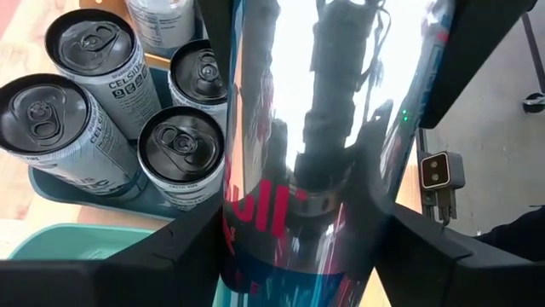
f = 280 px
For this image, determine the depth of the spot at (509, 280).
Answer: roughly 1.8 inches
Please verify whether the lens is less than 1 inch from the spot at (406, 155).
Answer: no
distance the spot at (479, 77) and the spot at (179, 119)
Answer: roughly 80.0 inches
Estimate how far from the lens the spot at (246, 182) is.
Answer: roughly 2.7 inches
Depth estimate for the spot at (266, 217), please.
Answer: roughly 2.6 inches
